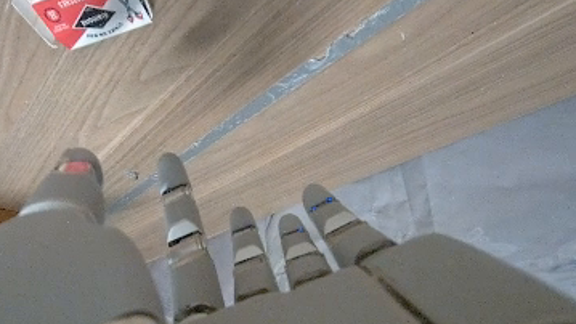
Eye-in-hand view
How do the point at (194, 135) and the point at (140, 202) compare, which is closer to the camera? The point at (194, 135).
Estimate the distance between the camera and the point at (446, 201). 467 millimetres.
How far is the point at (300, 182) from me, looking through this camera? 507 millimetres.
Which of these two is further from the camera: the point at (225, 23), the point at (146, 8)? The point at (225, 23).
